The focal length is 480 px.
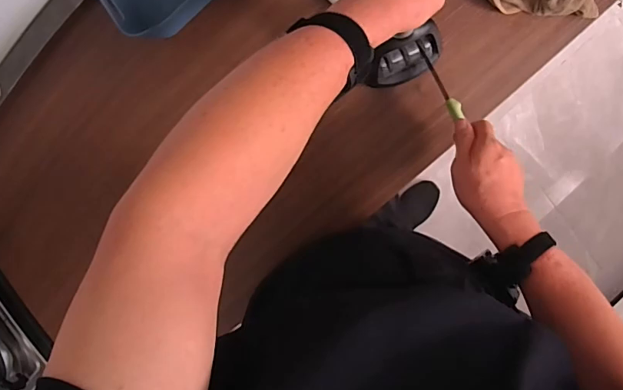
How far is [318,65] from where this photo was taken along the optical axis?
1.066 ft

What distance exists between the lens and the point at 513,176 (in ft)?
1.585

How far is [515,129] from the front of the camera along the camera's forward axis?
51.93 inches

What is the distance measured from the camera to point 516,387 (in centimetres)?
26.2

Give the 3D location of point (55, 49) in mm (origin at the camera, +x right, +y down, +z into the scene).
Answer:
(-412, -209, 640)

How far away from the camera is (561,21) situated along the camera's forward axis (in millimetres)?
572

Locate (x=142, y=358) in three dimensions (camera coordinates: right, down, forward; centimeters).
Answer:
(-8.3, 7.8, 20.8)

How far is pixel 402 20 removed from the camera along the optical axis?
0.376m

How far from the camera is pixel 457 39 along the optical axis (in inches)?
23.36

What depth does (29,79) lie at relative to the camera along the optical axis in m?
0.655

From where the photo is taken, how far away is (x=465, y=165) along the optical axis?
49.8 centimetres

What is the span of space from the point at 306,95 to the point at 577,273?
1.063 feet

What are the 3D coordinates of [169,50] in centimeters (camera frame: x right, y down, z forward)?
(-20.8, -19.7, 63.3)
